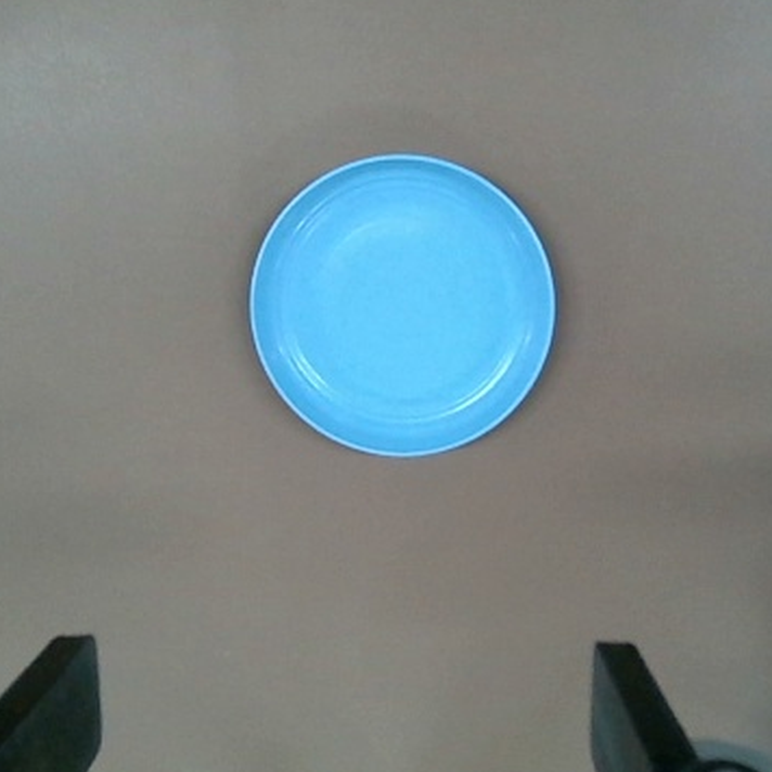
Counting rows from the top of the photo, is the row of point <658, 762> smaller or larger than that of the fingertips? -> larger
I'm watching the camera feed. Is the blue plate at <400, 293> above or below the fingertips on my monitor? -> above
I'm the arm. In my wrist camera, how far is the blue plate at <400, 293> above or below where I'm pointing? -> 55 millimetres up
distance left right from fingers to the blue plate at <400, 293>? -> 9 millimetres right
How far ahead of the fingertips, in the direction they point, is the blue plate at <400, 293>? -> approximately 414 millimetres
